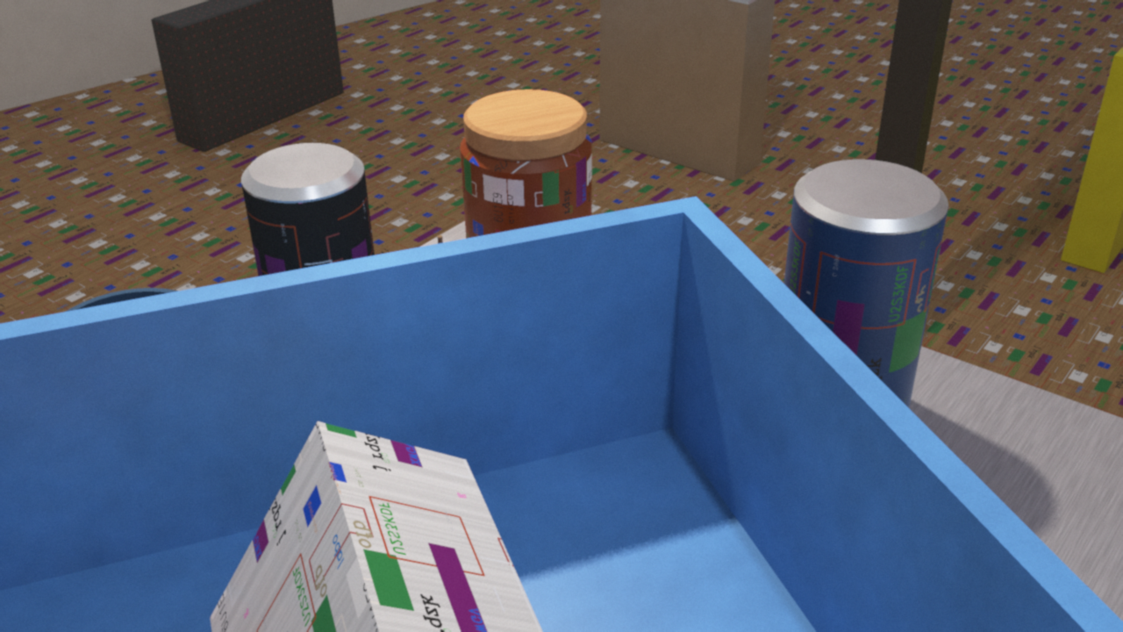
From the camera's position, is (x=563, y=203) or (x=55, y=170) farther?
(x=55, y=170)

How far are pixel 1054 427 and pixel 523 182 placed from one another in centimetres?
29.8

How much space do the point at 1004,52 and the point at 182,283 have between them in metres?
2.502

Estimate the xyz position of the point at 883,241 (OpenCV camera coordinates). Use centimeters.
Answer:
(13.5, -3.1, 47.9)

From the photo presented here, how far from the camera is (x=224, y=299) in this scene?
1.432ft

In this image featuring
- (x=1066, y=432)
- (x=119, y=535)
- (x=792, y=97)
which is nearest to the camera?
(x=119, y=535)

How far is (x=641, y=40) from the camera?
108.50 inches

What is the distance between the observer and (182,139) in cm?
298.1

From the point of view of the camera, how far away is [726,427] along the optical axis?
1.612 ft

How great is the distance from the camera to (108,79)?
10.998 feet

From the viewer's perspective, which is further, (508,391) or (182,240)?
(182,240)

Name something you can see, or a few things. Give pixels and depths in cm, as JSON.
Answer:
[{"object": "can", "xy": [869, 260], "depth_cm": 48.5}]

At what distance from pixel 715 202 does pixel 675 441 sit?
2.191 meters

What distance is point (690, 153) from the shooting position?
2815 mm

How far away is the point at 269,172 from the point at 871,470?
0.279m

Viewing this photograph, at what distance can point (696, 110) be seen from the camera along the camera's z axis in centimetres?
274.8

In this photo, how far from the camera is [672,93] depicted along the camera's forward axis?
109.01 inches

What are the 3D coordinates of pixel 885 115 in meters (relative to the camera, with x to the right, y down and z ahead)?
(0.528, -0.327, 1.870)
